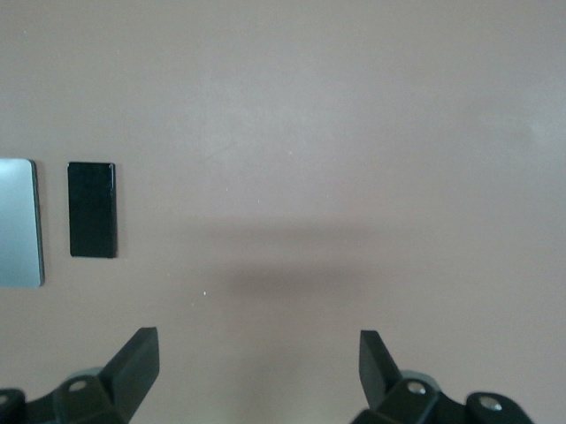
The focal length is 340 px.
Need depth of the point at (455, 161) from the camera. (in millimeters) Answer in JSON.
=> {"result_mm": 572}
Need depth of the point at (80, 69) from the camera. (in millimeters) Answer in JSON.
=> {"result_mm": 528}
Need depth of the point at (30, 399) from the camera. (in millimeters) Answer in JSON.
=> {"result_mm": 596}
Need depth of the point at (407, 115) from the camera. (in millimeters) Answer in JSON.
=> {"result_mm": 559}
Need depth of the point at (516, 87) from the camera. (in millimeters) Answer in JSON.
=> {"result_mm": 560}
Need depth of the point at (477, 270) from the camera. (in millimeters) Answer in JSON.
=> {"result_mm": 601}
